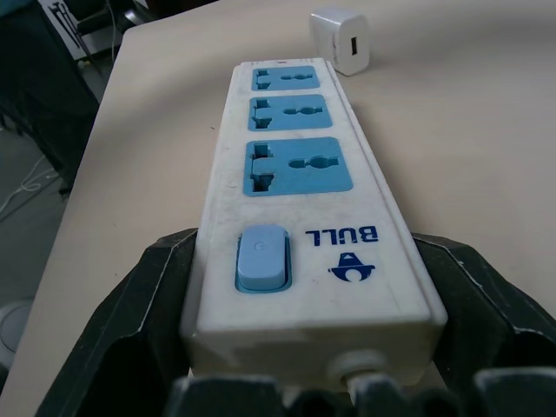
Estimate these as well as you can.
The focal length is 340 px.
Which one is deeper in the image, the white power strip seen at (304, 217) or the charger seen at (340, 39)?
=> The charger.
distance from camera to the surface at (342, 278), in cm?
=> 7.2 centimetres.
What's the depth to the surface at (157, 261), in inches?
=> 2.9 inches.
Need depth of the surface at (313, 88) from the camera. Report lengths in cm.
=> 15.4 centimetres.
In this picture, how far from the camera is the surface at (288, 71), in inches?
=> 6.7 inches.
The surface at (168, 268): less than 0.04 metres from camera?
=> No.
